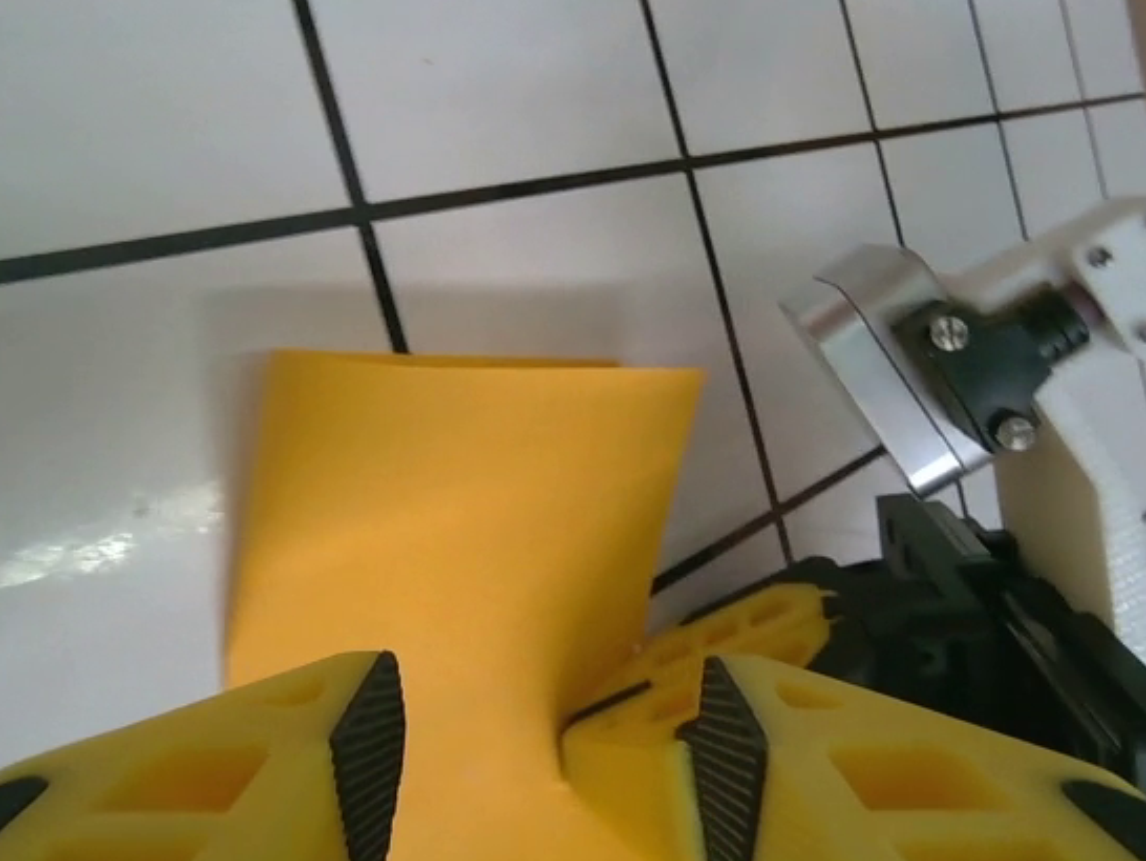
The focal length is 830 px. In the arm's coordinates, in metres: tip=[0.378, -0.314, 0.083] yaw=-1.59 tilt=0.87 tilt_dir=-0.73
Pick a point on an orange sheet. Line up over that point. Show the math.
Orange sheet: at (456, 515)
Where the gripper would land: (306, 628)
Error right in the picture ~ 0.029 m
Error up in the picture ~ 0.021 m
Picture right, in the arm's axes = (cos(yaw), sin(yaw)) = (cos(-1.59), sin(-1.59)) = (-0.019, -1.000)
Picture up, in the arm's axes = (-sin(yaw), cos(yaw)) = (1.000, -0.019)
Move = error right * picture right + error up * picture up = 0.029 * (-0.019, -1.000) + 0.021 * (1.000, -0.019) = (0.020, -0.029) m
Goal = tip + move = (0.378, -0.314) + (0.020, -0.029) = (0.398, -0.343) m
Length of the move = sqrt(0.020**2 + (-0.029)**2) = 0.035 m
Already lined up (within 0.02 m)? 0.035 >= 0.02, so no
